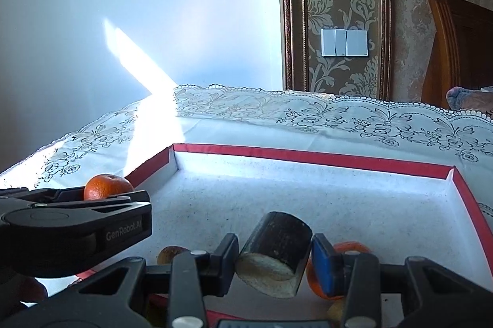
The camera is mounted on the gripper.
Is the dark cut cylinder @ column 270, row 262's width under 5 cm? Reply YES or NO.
YES
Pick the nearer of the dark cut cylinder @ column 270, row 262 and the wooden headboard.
The dark cut cylinder, it seems.
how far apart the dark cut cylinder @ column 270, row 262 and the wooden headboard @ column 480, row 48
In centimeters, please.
Close to 139.4 cm.
